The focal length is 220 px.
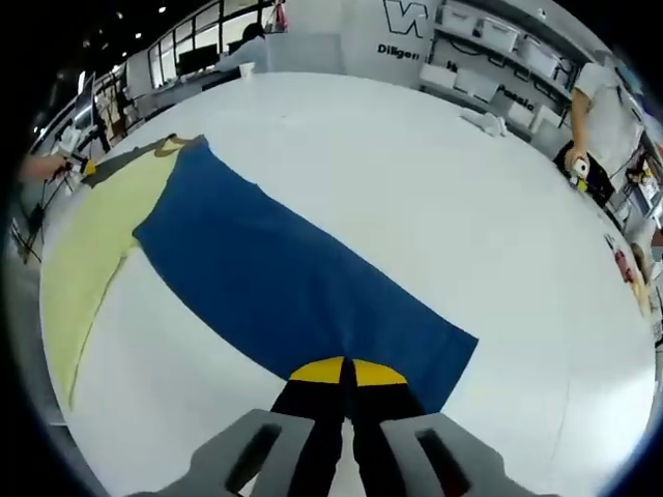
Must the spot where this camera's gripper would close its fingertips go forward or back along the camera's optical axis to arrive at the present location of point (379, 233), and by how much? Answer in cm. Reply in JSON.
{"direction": "forward", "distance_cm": 5.2}

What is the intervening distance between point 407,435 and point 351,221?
6.37 inches

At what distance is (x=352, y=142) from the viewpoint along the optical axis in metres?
0.27

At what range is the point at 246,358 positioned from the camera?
11.7 cm

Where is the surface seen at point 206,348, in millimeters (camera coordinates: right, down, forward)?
(-92, 58, 116)

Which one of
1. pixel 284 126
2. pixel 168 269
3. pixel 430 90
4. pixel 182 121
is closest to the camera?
pixel 168 269

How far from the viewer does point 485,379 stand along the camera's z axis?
116 mm

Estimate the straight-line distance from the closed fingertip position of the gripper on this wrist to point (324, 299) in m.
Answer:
0.04

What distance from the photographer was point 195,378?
10.3 centimetres

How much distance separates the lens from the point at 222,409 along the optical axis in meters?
0.10

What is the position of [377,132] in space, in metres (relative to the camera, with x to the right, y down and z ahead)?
(0.051, -0.202, 0.300)

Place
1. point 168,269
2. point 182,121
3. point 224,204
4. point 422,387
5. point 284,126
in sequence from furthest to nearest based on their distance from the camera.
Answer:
point 182,121 → point 284,126 → point 224,204 → point 168,269 → point 422,387

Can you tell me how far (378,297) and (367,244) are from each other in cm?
4.9

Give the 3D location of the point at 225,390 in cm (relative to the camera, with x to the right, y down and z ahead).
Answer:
(-7.4, 8.0, 10.3)

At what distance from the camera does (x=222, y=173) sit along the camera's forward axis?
20.8 centimetres

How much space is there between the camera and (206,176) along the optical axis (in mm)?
204

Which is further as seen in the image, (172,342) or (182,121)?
(182,121)

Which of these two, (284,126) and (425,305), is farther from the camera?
(284,126)

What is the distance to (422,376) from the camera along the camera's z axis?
0.11m

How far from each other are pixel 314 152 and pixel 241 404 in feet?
0.87

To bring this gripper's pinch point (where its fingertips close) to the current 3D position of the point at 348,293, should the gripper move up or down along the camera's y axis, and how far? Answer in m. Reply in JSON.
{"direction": "up", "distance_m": 0.034}

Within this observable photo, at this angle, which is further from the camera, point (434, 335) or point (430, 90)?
point (430, 90)

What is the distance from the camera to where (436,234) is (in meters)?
0.19

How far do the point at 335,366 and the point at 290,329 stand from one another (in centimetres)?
3.9

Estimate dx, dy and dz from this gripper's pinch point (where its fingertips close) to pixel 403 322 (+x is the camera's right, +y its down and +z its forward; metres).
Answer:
(0.026, -0.016, 0.005)

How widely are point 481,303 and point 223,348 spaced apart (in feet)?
0.63

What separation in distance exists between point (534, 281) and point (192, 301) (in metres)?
0.31
